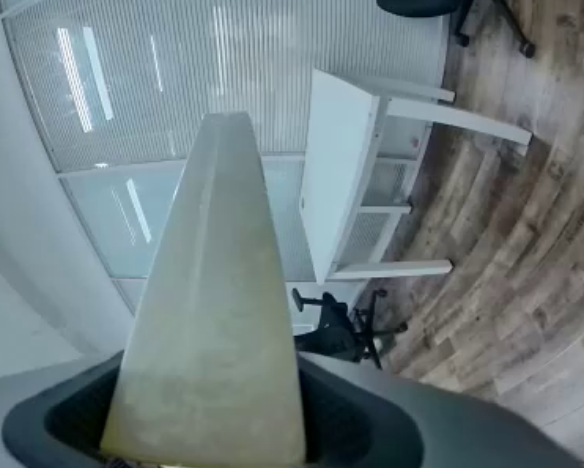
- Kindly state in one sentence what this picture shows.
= The picture shows a pale, tapering gripper-like piece in front of an office-like room containing a white table and dark wheeled chairs.
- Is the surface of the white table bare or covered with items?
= It appears bare.
- Depth to the panel @ (x=216, y=297), please. I need it in meters. Number only.
= 0.098
- Need the closer of point (x=139, y=410) and point (x=315, y=262) to the camera.
= point (x=139, y=410)
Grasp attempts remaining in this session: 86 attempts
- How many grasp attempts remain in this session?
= There are 86 grasp attempts remaining in this session.
- Quick one: depth of point (x=60, y=133), in meters? Number only.
= 0.863
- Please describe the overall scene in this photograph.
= The view is rotated sideways and shows an indoor room with a wood-patterned floor, a white table, dark wheeled chairs and ribbed, translucent partition panels that reflect bright strips of light. In the foreground, a long, tapering, pale yellowish piece extends from a dark, rounded mount at the bottom of the image.
